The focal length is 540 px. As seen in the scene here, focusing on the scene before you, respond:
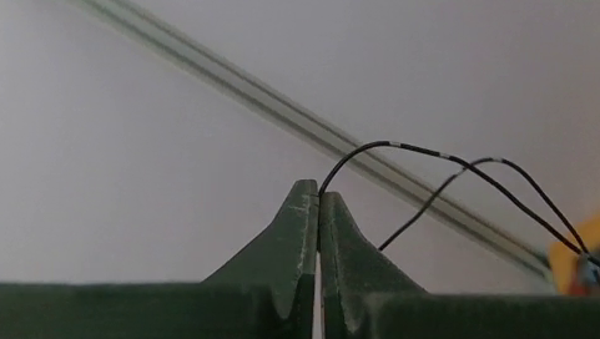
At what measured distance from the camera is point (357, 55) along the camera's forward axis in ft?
2.23

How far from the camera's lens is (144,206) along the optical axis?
21.25 inches

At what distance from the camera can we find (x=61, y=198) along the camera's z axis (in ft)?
1.63

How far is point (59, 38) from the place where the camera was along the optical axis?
2.001ft

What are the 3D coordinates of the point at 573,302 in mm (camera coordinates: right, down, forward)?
(18, 9, 34)

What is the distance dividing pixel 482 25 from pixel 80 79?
46.7cm

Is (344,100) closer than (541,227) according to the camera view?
Yes

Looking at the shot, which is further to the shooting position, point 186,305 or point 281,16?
point 281,16

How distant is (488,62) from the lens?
658mm

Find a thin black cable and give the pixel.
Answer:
[455,160]

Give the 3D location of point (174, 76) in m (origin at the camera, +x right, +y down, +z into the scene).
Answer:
(-0.158, -0.118, 0.678)

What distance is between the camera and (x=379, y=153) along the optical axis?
77.6cm

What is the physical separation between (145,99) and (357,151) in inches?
11.69

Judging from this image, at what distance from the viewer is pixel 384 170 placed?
0.78 m

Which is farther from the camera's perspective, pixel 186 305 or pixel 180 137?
pixel 180 137

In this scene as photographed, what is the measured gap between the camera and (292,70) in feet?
2.33

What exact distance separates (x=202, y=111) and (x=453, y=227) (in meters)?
0.41

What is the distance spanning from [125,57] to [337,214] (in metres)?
0.59
